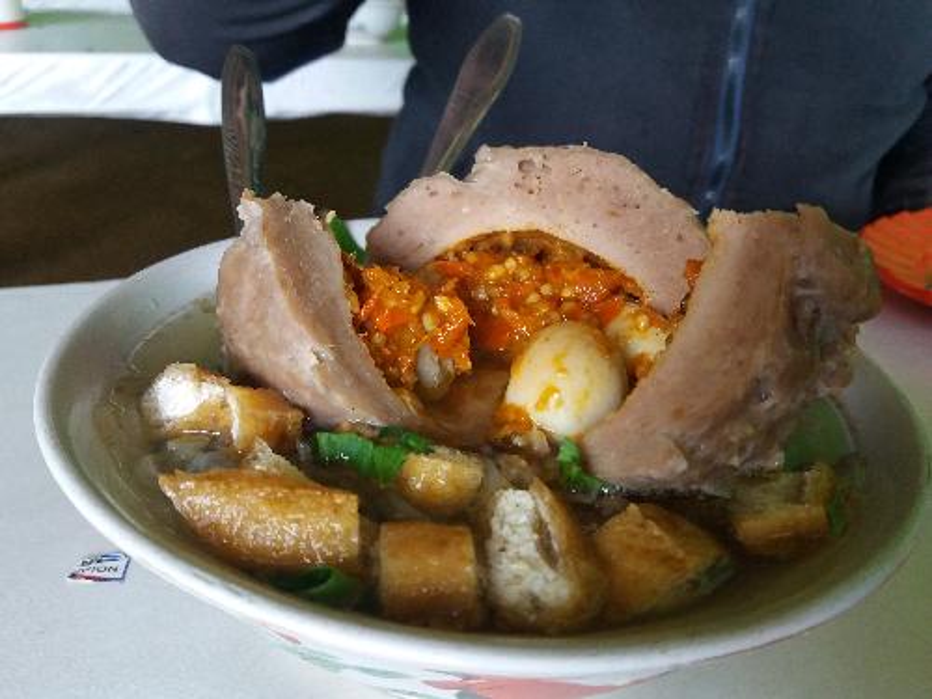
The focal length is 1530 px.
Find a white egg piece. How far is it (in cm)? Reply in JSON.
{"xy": [567, 379], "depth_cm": 35.5}
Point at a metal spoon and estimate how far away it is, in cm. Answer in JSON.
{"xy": [243, 125], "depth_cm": 44.9}
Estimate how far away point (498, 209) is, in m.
0.38
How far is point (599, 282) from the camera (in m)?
0.38
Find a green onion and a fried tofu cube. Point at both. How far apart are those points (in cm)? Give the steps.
Green onion: pixel (321, 586), depth ≈ 31.7 cm
Fried tofu cube: pixel (269, 519), depth ≈ 32.4 cm
Difference in the image plane ≈ 1.8 cm
Depth difference = 32.4 - 31.7 = 0.7 cm
Distance = √(difference in the image plane² + depth difference²) = √(1.8² + 0.7²) = 1.9 cm
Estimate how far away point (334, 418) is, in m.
0.35
